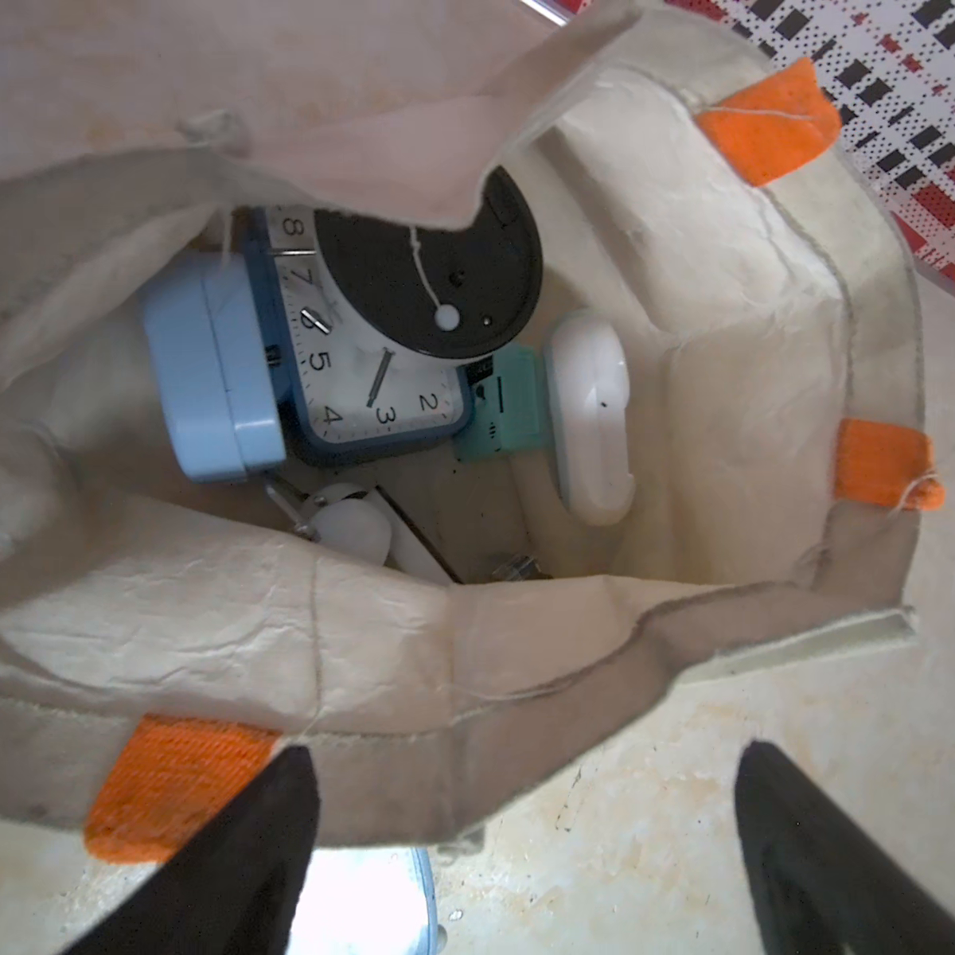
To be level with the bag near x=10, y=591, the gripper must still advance 0.068 m.
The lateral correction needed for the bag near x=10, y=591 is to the left.
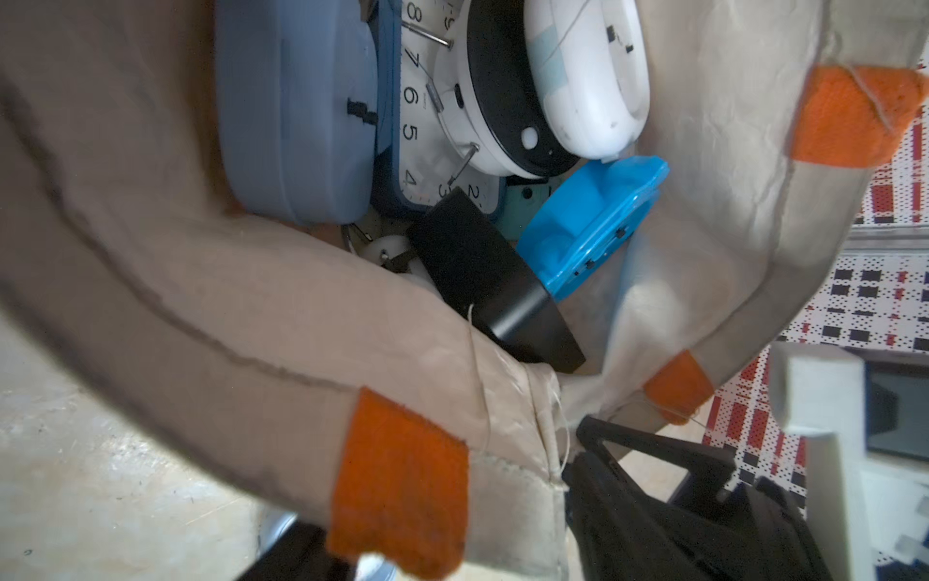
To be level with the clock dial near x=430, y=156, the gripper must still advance 0.180 m.
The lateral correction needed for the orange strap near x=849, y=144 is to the right.
